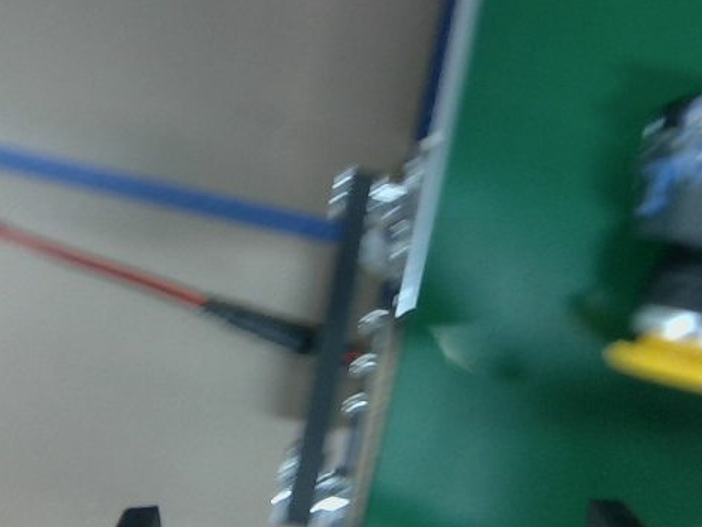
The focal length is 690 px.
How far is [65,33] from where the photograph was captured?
0.894 ft

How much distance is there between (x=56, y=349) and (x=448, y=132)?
190 mm

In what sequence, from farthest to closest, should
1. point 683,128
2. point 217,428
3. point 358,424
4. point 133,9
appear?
point 217,428
point 133,9
point 358,424
point 683,128

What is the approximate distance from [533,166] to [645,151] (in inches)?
1.25

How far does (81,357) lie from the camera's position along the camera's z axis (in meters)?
0.288

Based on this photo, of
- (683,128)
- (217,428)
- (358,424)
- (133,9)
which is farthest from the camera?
(217,428)

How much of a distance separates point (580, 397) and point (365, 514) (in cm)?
7.5

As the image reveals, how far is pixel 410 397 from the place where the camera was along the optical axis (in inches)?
8.45

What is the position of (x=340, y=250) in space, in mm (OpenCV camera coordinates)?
(-4, -4, 236)

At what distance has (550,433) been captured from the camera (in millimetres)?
215

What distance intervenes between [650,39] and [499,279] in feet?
0.260

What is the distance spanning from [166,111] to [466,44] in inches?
5.11

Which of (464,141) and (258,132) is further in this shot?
(258,132)

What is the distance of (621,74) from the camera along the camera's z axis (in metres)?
0.202

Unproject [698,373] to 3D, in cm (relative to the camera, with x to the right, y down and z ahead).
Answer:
(10.0, 3.2, 20.5)

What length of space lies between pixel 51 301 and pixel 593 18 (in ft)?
0.749

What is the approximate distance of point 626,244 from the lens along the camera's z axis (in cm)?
20.8

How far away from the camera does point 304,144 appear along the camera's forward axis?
0.909ft

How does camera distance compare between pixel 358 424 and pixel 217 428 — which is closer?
pixel 358 424

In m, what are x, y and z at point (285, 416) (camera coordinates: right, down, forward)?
(-0.028, 0.065, 0.290)

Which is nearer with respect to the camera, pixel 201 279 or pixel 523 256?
pixel 523 256

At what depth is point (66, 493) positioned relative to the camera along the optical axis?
11.64 inches

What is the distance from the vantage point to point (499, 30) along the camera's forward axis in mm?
201
